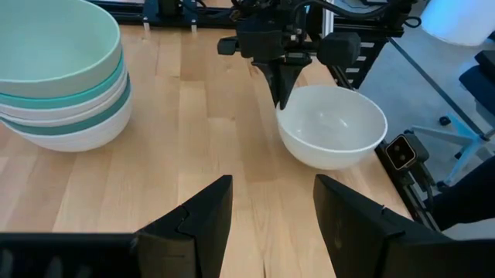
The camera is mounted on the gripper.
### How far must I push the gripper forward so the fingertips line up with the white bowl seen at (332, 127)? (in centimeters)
28.2

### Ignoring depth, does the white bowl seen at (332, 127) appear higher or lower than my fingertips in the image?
higher

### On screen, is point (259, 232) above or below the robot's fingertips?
below

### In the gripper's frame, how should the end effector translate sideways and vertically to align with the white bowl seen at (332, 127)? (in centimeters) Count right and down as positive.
12.0, 5.8

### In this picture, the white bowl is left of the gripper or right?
right

